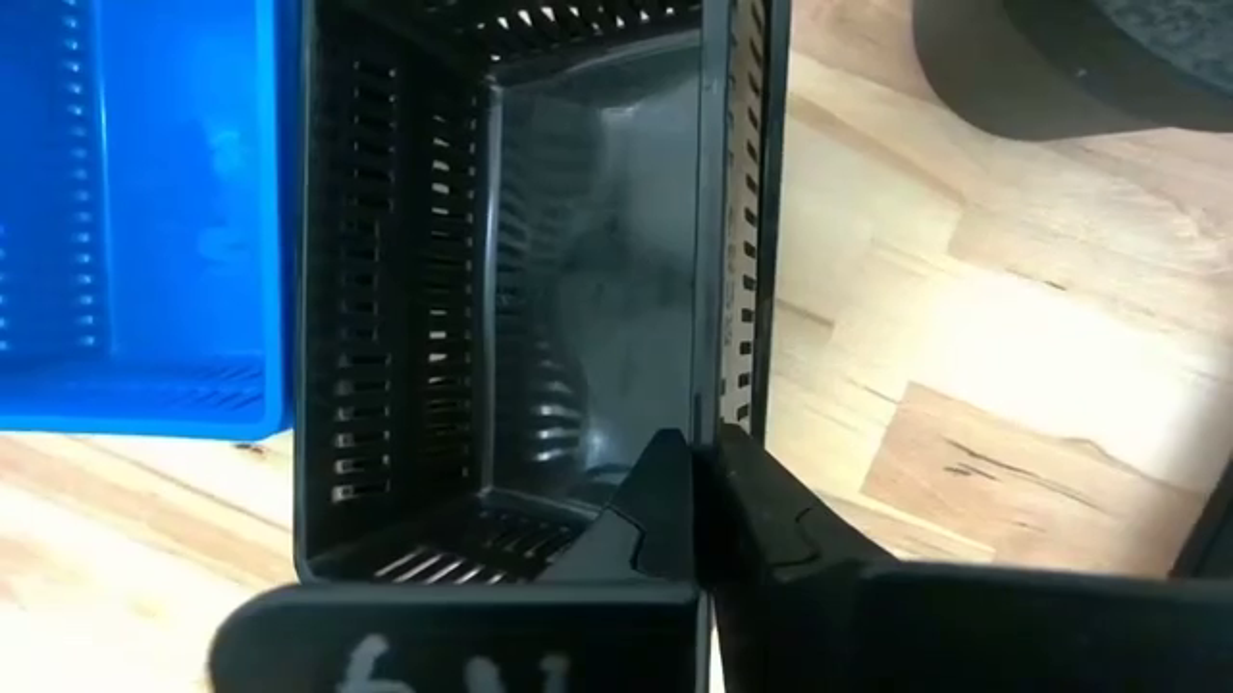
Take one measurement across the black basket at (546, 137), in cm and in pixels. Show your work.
Real span ≈ 11.6 cm
Edge pixels: (303, 285), (771, 294)
Span in pixels = √((771 - 303)² + (294 - 285)²) = 468 px
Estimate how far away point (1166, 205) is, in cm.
20.5
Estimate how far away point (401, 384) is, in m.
0.181
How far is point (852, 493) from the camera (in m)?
0.223
